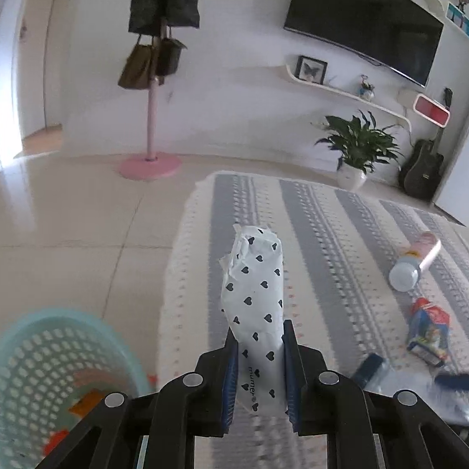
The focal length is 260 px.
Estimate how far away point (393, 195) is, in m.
1.729
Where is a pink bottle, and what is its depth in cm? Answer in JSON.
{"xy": [416, 262], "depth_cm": 31.9}
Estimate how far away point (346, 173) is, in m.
1.444
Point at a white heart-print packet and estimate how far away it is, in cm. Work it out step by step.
Pixel: (255, 299)
Edges: (227, 320), (283, 319)
Size in the image = √((283 - 227)² + (320 - 319)²) = 56 px
Real size ≈ 2.4 cm
Depth = focal length · real size / size in the image = 260 · 2.4 / 56 = 11.1 cm
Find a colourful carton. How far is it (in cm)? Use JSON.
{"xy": [429, 333], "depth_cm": 26.0}
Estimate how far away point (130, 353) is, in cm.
25.7
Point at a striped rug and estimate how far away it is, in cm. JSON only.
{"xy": [346, 249], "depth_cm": 37.1}
